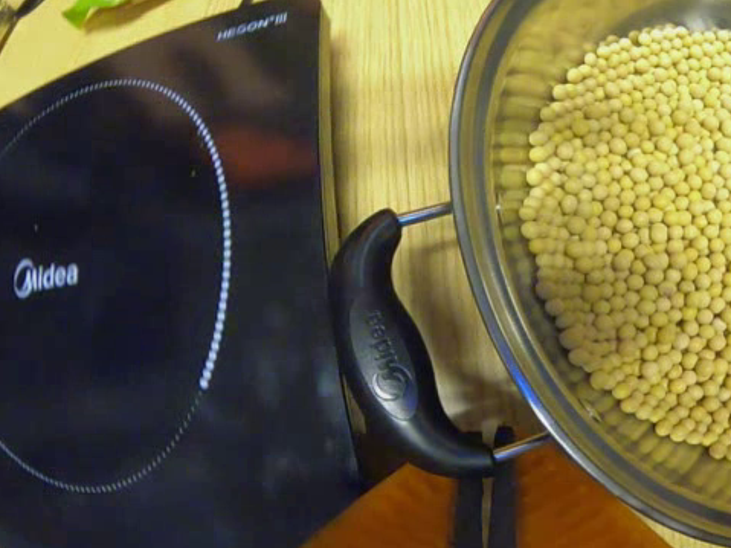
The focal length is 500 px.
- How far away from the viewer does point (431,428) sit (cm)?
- 11.5cm
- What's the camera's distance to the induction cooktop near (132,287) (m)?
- 0.160m
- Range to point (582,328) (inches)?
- 5.7in
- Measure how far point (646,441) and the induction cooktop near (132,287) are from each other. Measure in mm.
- 179mm
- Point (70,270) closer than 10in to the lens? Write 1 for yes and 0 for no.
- 1
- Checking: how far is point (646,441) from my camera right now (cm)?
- 12.6cm
